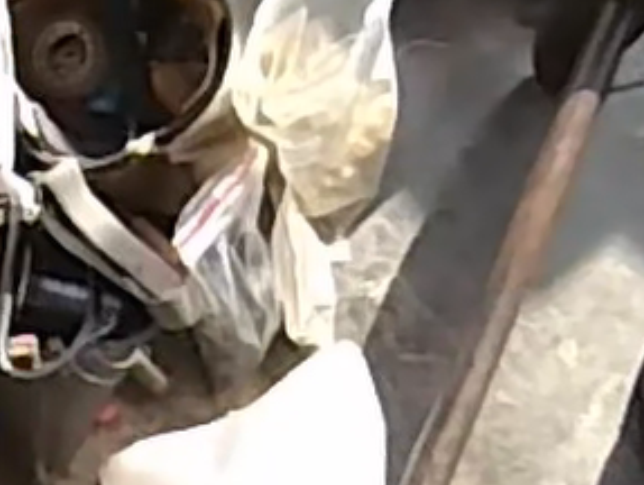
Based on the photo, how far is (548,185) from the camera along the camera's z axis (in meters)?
0.678

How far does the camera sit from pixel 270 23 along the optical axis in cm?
73.1

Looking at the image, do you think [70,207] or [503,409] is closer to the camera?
[70,207]

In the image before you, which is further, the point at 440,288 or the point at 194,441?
the point at 440,288

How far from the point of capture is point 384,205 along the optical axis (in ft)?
2.509

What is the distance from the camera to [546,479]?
0.730 m

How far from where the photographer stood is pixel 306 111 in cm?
73.2

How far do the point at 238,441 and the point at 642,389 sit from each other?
203mm

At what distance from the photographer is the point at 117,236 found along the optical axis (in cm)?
65.6

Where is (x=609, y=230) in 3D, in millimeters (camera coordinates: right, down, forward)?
(144, -6, 780)

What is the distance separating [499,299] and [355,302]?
0.101 meters

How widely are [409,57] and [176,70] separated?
0.128 metres

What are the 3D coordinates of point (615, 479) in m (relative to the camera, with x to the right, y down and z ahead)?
(0.138, 0.112, 0.736)

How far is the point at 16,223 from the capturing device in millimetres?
658

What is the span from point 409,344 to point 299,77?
0.463 feet

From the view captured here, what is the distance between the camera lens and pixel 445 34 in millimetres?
820

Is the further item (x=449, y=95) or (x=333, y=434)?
(x=449, y=95)

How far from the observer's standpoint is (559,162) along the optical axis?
2.230ft

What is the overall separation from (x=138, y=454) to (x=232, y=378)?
0.215 feet

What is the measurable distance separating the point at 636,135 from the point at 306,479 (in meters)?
0.252

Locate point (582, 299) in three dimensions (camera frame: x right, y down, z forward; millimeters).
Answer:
(128, 28, 766)
